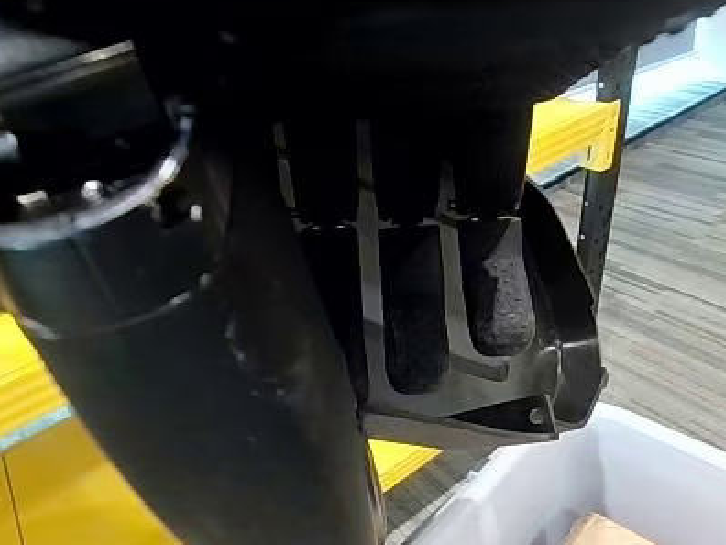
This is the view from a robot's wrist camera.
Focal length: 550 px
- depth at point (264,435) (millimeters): 63
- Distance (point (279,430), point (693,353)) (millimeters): 1456
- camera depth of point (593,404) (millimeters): 86
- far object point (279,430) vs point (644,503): point (644,503)
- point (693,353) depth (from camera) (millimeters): 1288
